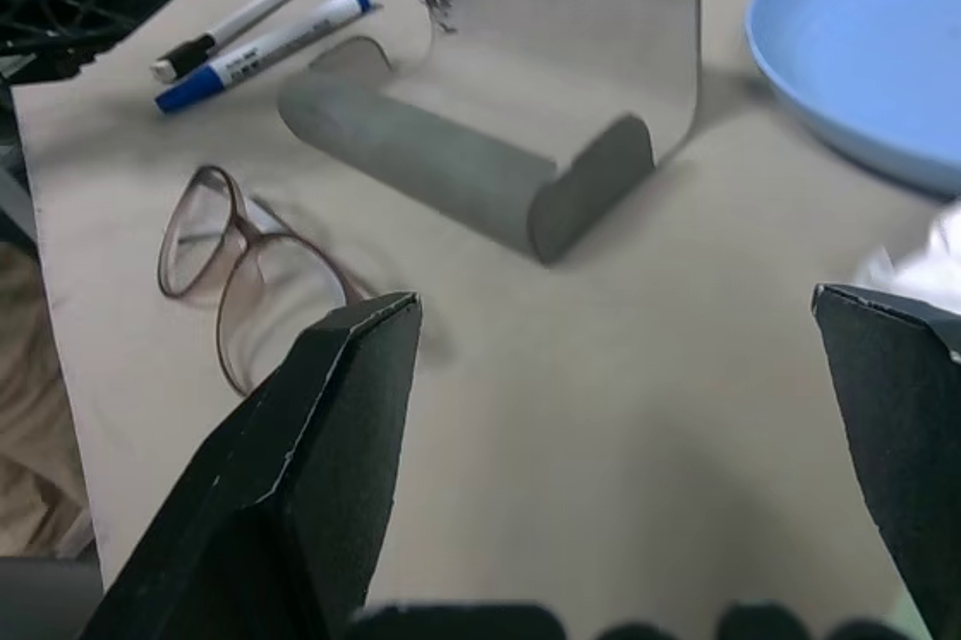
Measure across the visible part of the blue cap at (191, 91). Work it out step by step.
Actual size ~ 3.1 cm
Endpoints: (162, 111), (217, 75)
Apparent size = sqrt((217 - 162)**2 + (111 - 75)**2) = 66 px
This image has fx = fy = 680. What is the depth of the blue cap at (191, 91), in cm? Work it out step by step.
Distance from the camera = focal length * actual size / apparent size = 680 * 3.1 / 66 = 31.9 cm
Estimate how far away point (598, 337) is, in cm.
18.1
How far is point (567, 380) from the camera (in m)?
0.172
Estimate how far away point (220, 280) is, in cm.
23.4
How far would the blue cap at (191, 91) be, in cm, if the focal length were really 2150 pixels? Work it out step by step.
Distance from the camera = focal length * actual size / apparent size = 2150 * 3.1 / 66 = 101.0 cm
